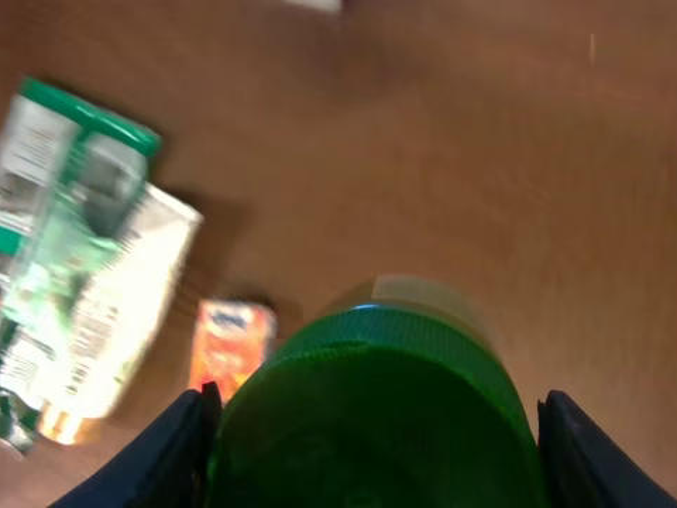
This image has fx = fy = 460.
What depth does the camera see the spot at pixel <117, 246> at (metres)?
The spot at pixel <117, 246> sits about 0.374 metres away.
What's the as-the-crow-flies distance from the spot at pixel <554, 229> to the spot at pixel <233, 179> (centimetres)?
26.3 centimetres
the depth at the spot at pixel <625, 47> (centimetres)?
The depth is 33.0 centimetres.
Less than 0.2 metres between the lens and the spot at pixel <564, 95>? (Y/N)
N
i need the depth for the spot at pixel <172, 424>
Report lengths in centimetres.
7.2 centimetres, roughly.
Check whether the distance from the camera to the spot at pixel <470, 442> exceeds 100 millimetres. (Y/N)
N
